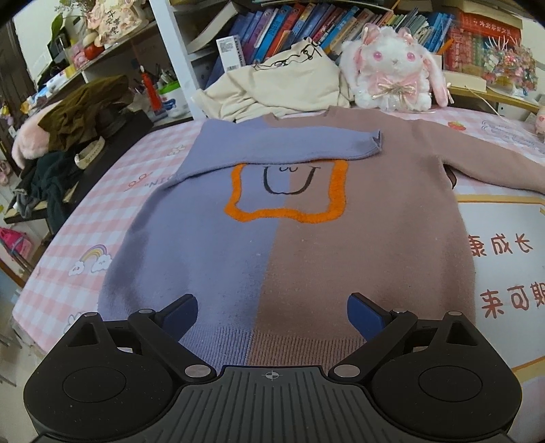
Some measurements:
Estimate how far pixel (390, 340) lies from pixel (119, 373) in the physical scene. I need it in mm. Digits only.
82

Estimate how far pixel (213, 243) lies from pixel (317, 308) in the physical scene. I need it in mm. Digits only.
126

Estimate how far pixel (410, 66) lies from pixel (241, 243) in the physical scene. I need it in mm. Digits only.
422

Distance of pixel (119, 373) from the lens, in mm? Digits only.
52

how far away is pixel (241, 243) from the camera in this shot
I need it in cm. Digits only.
24.2

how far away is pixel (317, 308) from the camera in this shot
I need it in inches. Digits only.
7.3

